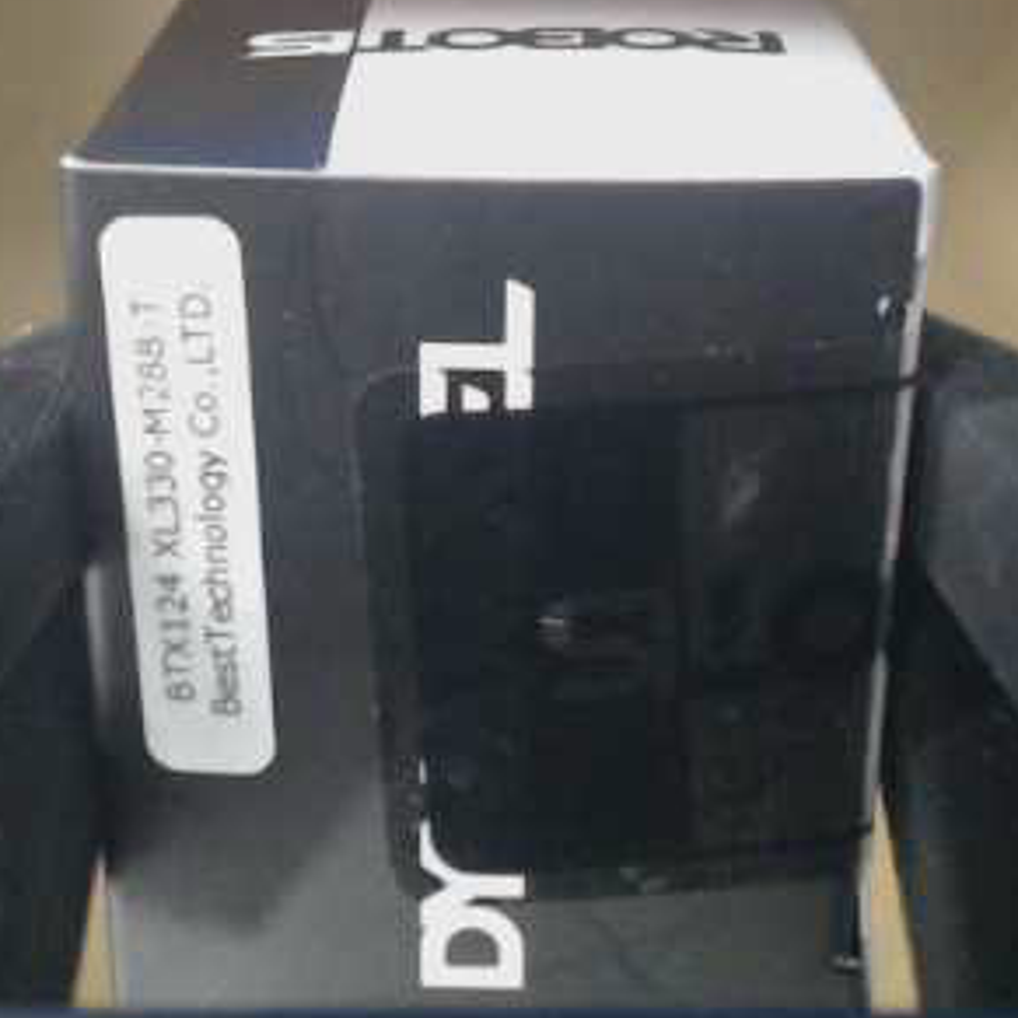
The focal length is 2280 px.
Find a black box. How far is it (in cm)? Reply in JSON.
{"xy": [498, 306], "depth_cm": 11.9}
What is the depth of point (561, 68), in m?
0.136
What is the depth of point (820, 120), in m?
0.126
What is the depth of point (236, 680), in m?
0.129
